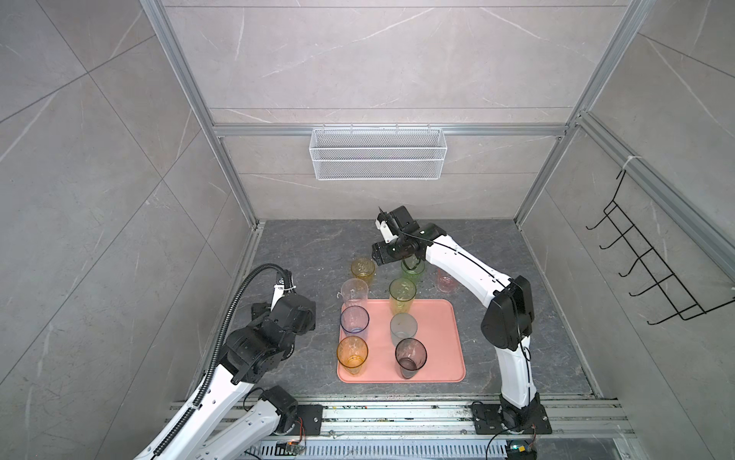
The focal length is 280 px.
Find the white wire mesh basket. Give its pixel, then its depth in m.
(337, 158), 0.904 m
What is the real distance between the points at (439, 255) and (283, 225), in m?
0.821
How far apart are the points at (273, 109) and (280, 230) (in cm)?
49.3
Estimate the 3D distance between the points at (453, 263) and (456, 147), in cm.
58.9
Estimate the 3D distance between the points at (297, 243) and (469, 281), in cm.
78.2
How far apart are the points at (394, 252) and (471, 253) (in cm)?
49.4
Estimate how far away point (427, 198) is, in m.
1.182
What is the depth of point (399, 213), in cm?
70.0
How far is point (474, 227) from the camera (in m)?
1.217
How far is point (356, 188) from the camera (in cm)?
114.3
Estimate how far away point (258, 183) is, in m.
1.122
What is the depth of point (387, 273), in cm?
106.1
